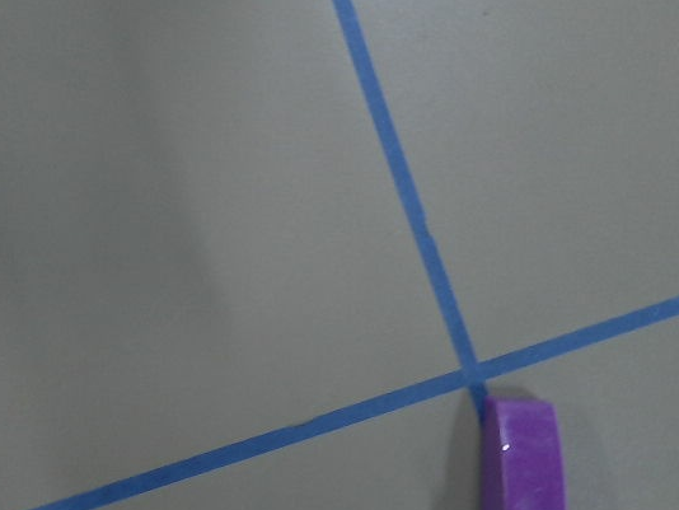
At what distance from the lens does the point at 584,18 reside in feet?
1.113

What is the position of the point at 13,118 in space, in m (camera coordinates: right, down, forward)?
(-0.175, -0.073, 0.317)

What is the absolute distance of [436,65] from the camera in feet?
1.091

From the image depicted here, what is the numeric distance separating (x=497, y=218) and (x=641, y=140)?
94 millimetres

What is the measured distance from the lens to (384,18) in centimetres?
33.3

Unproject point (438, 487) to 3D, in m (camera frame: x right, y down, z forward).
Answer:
(0.053, 0.126, 0.315)

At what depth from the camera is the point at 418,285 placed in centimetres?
32.3

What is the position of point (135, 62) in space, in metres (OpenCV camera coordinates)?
(-0.110, -0.104, 0.323)

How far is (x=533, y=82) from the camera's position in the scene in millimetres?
335

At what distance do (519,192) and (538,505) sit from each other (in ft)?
0.533

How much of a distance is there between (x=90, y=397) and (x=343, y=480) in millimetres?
141

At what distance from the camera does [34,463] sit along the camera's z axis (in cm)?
30.5

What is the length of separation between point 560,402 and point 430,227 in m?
0.120

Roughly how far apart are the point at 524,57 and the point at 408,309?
155 mm

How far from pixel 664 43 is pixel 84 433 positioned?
38.5cm

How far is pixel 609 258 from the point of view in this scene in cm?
33.0

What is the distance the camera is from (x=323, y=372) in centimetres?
31.7

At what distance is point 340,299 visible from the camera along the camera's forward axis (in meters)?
0.320
